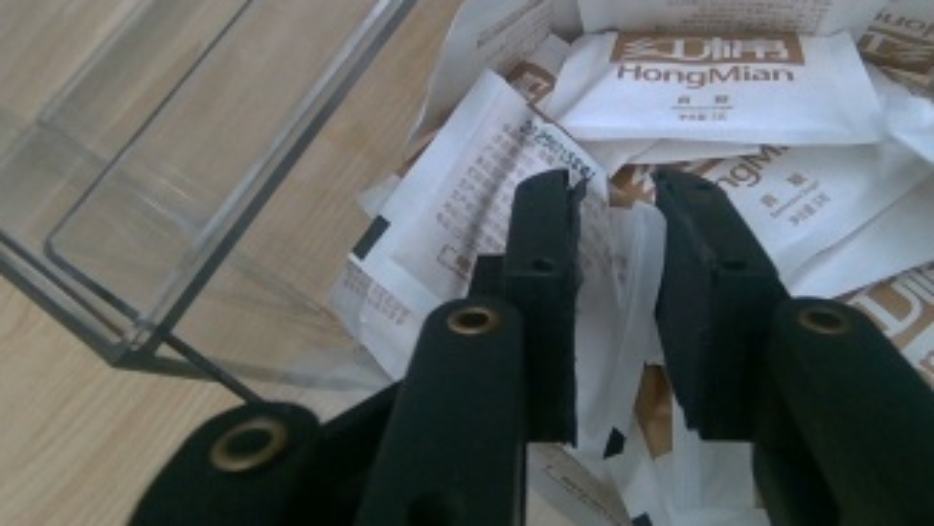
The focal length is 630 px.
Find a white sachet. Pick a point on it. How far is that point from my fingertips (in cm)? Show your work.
Where the fingertips would meet: at (602, 228), depth ≈ 11.4 cm
White sachet: at (757, 87), depth ≈ 13.0 cm
Forward = object depth − fingertip depth = 13.0 − 11.4 = 1.6 cm
Right of the fingertips ≈ 3.4 cm
Down from the fingertips ≈ -2.8 cm
Straight-line distance = √(forward² + right² + down²) = √(1.6² + 3.4² + (-2.8)²) = 4.7 cm
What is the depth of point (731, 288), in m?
0.074
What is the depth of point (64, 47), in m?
0.245
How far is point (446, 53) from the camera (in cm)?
12.6
